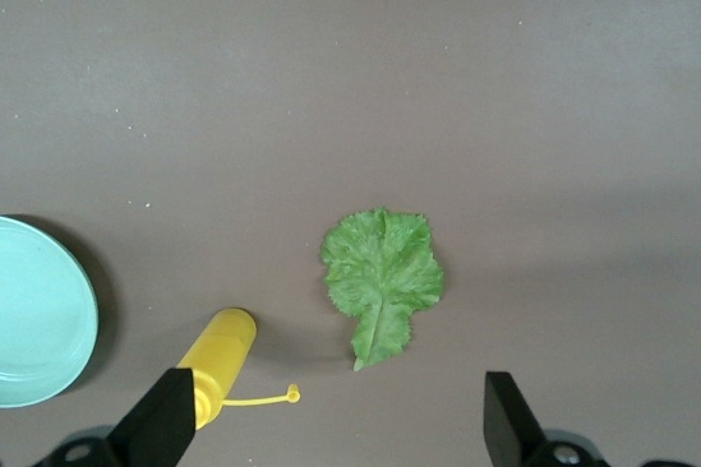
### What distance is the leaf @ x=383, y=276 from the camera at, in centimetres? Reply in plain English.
Along the camera's viewing axis, the leaf @ x=383, y=276 is 49.5 centimetres out.

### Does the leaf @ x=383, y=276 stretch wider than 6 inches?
No.

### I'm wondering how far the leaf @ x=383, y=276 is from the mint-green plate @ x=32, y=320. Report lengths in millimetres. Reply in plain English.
distance from the mint-green plate @ x=32, y=320 to the leaf @ x=383, y=276 is roughly 362 millimetres

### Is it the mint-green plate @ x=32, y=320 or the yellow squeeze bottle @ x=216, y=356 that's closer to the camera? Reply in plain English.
Comparing the mint-green plate @ x=32, y=320 with the yellow squeeze bottle @ x=216, y=356, the nearer to the camera is the yellow squeeze bottle.

